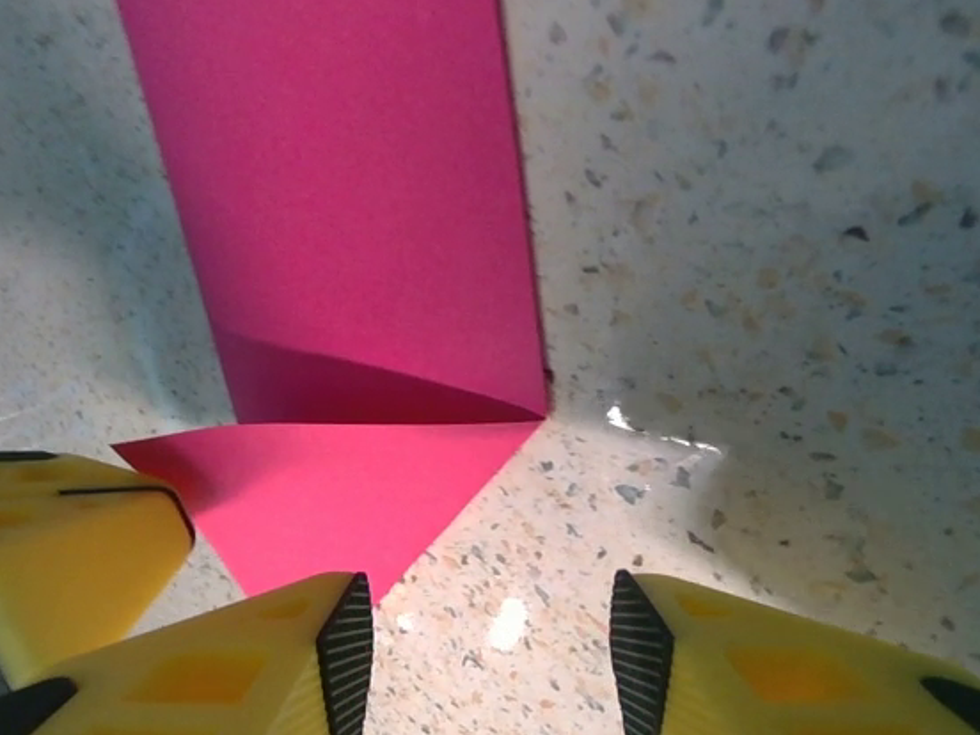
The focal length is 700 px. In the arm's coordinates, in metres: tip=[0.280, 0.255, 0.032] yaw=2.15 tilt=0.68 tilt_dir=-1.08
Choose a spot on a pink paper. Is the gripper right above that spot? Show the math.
Pink paper: pixel (320, 55)
Going straight down, the gripper lands at: (591, 516)
Error right in the picture ≈ -0.054 m
Error up in the picture ≈ 0.069 m
Picture right, in the arm's axes = (cos(yaw), sin(yaw)) = (cos(2.15), sin(2.15)) = (-0.547, 0.837)
Picture up, in the arm's axes = (-sin(yaw), cos(yaw)) = (-0.837, -0.547)
Move = error right × picture right + error up × picture up = -0.054 × (-0.547, 0.837) + 0.069 × (-0.837, -0.547) = (-0.028, -0.083) m
New position = tip + move = (0.280, 0.255) + (-0.028, -0.083) = (0.252, 0.172) m
Distance to move = √((-0.028)² + (-0.083)²) = 0.088 m
Lined up (within 0.02 m)? 0.088 ≥ 0.02, so no
